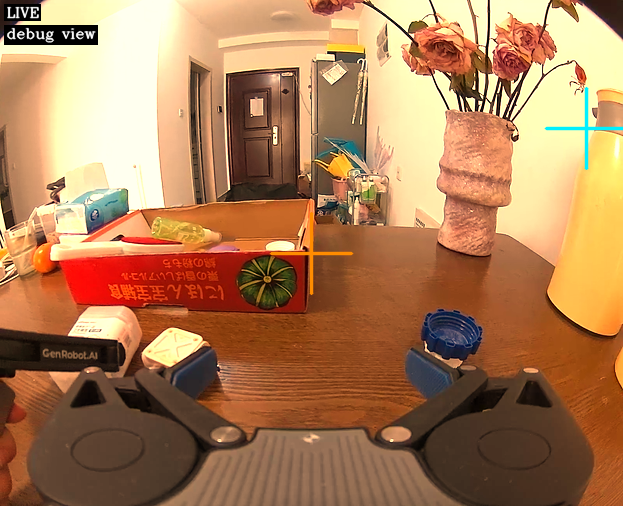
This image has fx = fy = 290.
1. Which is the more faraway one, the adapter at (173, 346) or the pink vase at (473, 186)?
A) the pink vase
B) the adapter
A)
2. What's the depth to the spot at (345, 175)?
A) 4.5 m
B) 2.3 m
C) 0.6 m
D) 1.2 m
B)
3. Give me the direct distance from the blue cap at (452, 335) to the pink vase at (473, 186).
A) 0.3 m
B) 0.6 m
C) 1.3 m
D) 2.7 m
A)
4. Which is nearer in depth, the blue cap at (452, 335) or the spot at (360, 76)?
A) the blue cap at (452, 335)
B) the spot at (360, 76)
A)
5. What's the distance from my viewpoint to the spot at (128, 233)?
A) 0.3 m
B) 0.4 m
B)
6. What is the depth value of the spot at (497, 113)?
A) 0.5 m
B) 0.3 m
B)
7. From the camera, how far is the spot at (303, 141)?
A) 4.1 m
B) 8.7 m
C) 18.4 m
A)
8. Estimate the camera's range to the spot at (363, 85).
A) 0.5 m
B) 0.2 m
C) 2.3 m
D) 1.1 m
C)
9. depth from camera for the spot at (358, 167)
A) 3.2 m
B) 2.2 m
B)
